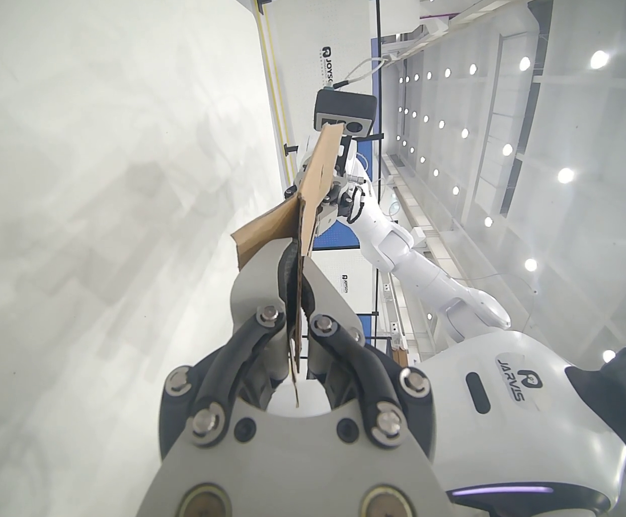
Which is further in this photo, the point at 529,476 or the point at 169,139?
the point at 529,476

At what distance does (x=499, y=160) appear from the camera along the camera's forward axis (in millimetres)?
4256

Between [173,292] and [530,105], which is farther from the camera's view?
[530,105]

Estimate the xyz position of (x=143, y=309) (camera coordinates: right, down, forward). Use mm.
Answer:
(-160, 48, 214)

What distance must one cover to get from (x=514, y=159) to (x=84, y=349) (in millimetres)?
5556

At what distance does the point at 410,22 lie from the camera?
372.0 centimetres

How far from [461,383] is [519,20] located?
552.5cm

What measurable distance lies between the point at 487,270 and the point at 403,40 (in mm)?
5254

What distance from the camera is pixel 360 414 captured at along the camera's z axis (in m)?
0.063

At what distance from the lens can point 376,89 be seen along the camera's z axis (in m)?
2.426

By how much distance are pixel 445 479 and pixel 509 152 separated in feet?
17.314

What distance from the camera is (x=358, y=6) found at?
83.08 inches

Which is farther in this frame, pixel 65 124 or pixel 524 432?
pixel 524 432

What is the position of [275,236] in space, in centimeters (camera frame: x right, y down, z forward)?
(-2.0, -1.2, 12.7)

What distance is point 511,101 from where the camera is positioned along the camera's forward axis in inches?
150.40

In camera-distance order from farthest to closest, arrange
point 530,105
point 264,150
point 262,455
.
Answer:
1. point 530,105
2. point 264,150
3. point 262,455

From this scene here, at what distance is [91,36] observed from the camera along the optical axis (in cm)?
15.7

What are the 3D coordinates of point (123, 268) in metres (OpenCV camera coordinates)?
(-0.163, 0.008, 0.194)

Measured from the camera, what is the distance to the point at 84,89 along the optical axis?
0.512 ft

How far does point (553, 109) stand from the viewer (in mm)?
3171

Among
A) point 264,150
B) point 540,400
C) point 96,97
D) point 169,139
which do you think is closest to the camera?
point 96,97

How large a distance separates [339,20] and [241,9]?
2.539m

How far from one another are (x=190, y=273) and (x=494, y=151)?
5680mm
